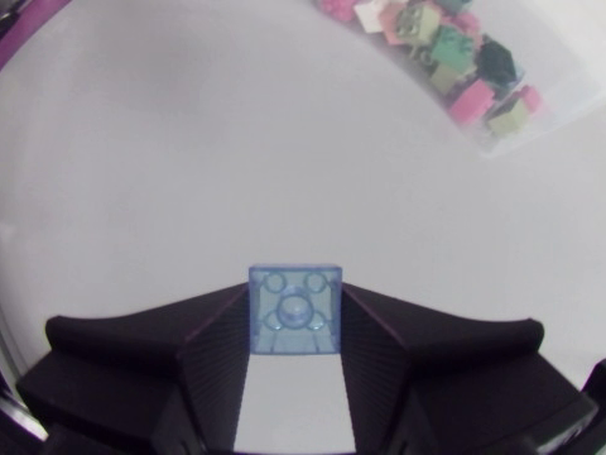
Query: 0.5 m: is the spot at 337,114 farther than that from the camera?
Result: nope
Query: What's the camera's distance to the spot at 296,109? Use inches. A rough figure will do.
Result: around 8 in
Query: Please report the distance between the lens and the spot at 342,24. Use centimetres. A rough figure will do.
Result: around 23 cm
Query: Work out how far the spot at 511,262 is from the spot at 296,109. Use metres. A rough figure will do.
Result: around 0.22 m
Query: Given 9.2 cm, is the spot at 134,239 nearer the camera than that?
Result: nope
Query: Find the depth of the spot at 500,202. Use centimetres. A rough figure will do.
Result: around 20 cm
